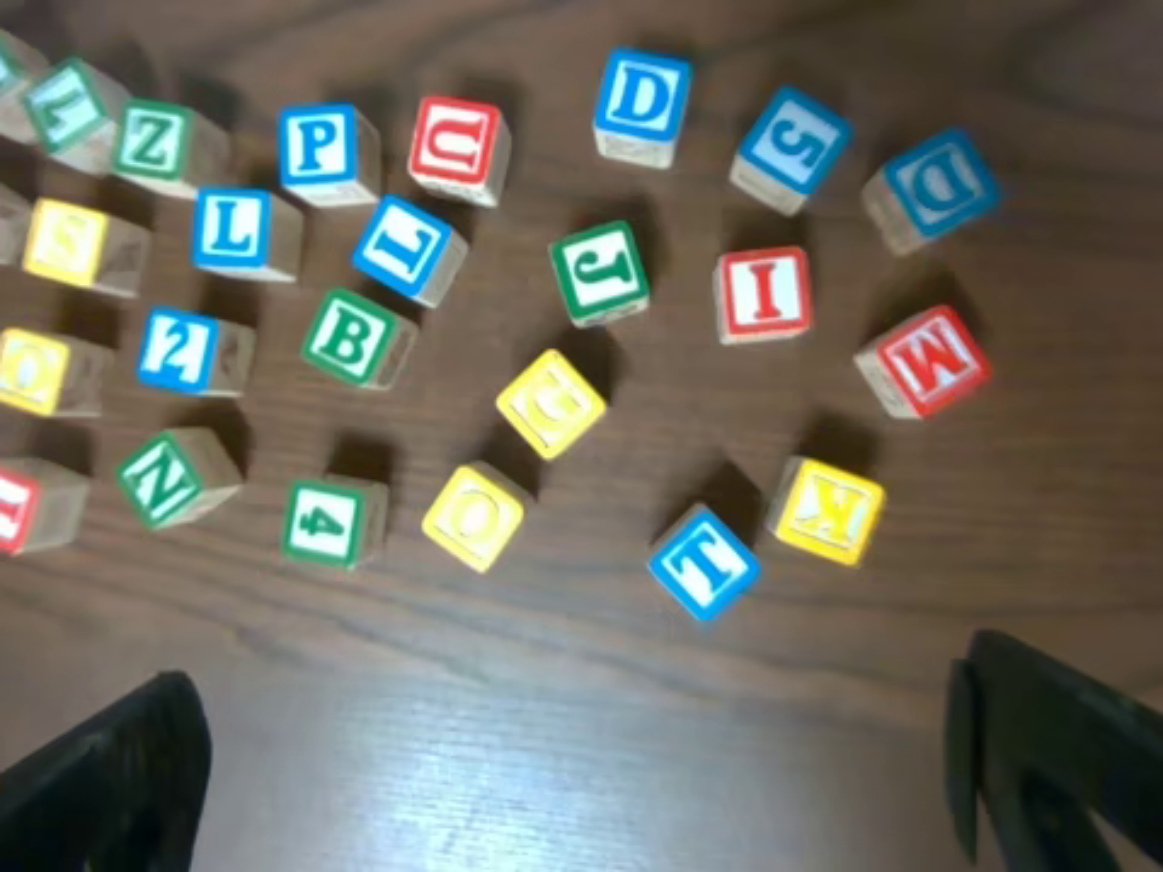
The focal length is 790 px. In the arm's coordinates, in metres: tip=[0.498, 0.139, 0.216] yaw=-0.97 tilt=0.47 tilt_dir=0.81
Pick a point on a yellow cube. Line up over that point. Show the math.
Yellow cube: at (473, 519)
Spot straight below the gripper: (621, 538)
Offset right in the image ≈ -0.054 m
Offset up in the image ≈ 0.009 m
Image right, in the arm's axes = (cos(yaw), sin(yaw)) = (cos(-0.97), sin(-0.97)) = (0.565, -0.825)
Image up, in the arm's axes = (-sin(yaw), cos(yaw)) = (0.825, 0.565)
Move = offset right × image right + offset up × image up = -0.054 × (0.565, -0.825) + 0.009 × (0.825, 0.565) = (-0.023, 0.050) m
Goal = tip + move = (0.498, 0.139) + (-0.023, 0.050) = (0.475, 0.189) m
Distance to move = √((-0.023)² + 0.050²) = 0.055 m
Lined up before the move (within 0.02 m)? 0.055 ≥ 0.02, so no
